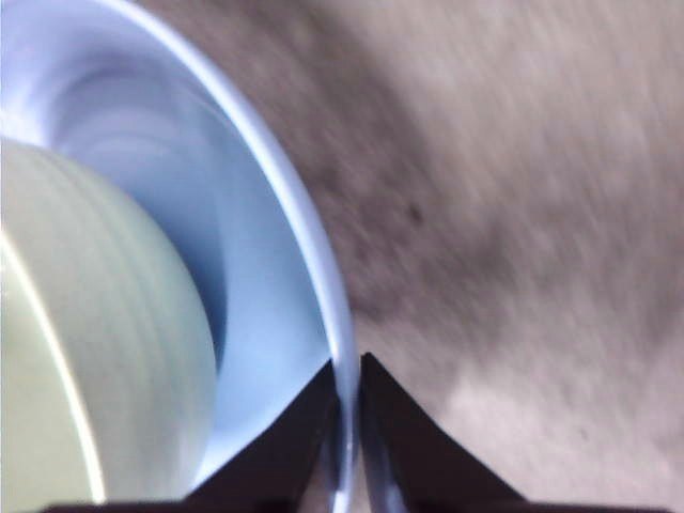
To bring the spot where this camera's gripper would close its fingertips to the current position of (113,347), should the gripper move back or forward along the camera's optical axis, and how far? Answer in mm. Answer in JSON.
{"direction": "back", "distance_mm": 24}

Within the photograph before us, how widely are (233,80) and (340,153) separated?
0.04 m

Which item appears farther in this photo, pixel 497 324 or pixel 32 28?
pixel 32 28

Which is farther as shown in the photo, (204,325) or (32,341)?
(32,341)

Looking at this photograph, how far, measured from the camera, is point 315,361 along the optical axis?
0.14 m

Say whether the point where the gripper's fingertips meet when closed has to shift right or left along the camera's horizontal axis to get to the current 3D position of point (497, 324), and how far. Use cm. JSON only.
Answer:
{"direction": "right", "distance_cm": 3.5}

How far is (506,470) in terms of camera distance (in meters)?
0.13

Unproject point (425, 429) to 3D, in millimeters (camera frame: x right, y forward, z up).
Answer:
(13, 85, -31)

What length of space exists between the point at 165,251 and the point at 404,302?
66 mm

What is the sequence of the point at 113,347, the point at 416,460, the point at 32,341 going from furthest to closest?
the point at 32,341, the point at 113,347, the point at 416,460

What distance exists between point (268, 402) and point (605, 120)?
0.12m

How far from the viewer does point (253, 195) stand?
0.14m

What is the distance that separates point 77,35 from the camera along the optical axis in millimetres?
144

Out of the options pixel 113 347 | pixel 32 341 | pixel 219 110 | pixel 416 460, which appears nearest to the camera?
pixel 416 460

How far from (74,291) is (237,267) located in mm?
54

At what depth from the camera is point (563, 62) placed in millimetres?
99

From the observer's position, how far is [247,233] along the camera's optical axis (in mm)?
140

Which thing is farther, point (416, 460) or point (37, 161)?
point (37, 161)

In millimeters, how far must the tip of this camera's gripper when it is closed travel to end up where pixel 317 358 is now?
15

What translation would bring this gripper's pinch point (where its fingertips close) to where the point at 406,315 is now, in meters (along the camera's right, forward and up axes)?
(0.014, 0.006, 0.013)

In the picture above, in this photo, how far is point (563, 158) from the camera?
0.337 feet

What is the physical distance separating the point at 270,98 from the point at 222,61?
19 millimetres

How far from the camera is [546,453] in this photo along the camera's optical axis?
120 mm

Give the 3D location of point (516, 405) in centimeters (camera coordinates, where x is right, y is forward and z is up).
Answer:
(4.2, 12.1, -3.8)

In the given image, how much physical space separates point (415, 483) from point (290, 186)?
0.261ft

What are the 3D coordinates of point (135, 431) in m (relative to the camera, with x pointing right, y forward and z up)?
(-0.045, 0.100, -0.037)

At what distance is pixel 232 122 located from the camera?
12.9 cm
